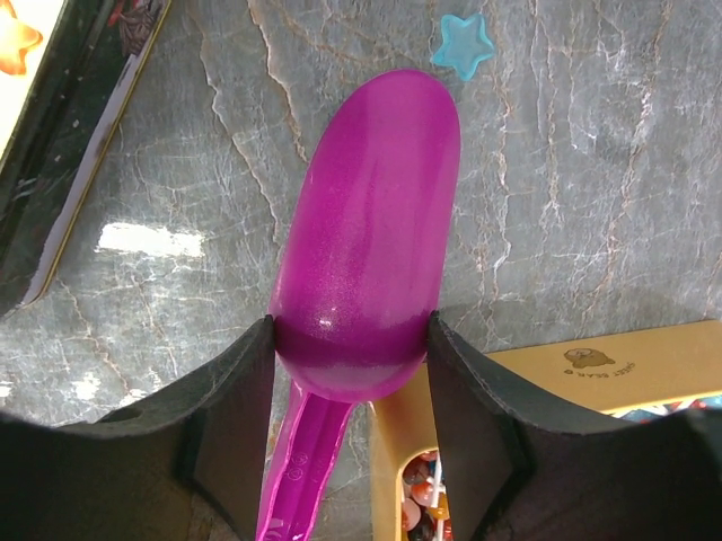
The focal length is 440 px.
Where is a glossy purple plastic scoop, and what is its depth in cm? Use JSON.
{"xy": [354, 299], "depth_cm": 13.4}
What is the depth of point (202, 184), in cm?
15.3
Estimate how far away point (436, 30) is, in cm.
15.1
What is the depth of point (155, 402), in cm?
8.2
